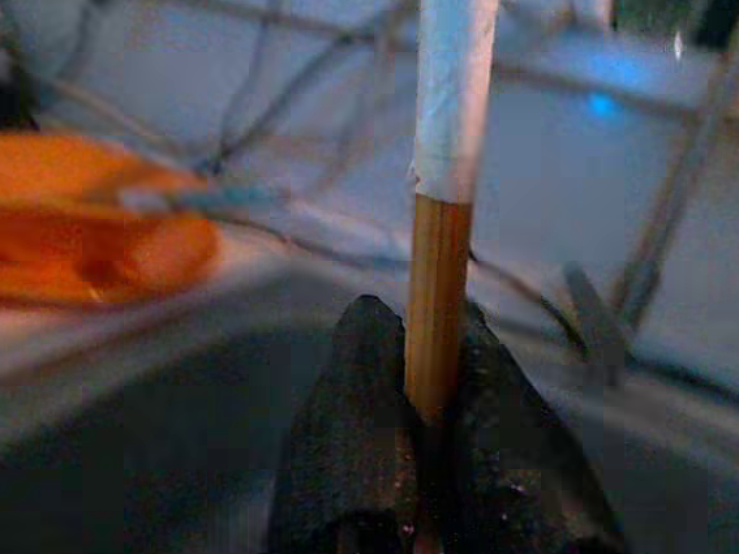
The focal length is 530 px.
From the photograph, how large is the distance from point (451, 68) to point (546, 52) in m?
0.361

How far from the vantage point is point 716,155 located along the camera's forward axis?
36.0 centimetres

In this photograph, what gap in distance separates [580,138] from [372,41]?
0.181 metres

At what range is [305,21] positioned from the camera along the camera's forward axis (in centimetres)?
43.3

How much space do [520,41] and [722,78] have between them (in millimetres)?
131

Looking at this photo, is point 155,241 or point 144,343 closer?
point 144,343

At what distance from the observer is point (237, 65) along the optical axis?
47.0 cm

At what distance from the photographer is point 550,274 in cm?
41.6

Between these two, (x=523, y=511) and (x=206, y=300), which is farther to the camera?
(x=206, y=300)

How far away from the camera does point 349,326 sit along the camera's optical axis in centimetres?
7.9

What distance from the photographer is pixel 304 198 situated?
486 mm

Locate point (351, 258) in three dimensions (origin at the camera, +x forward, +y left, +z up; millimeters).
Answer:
(473, 17, 17)

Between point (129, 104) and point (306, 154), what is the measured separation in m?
0.211

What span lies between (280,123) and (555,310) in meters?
0.286

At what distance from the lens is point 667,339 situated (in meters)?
0.402

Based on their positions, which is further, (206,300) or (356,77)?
(356,77)

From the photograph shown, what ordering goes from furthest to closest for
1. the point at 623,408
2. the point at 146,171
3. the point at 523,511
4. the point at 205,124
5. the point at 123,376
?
the point at 205,124 > the point at 146,171 > the point at 623,408 > the point at 123,376 > the point at 523,511

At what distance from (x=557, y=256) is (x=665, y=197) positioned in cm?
9.0

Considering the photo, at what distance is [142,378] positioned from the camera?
10.48 inches

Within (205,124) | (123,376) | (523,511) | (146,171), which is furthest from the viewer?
(205,124)

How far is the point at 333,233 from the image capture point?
1.570 ft

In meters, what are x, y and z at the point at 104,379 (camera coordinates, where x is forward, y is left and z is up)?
(0.251, 0.128, -0.050)

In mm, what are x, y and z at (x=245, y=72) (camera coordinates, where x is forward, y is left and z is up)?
(468, 112, 185)
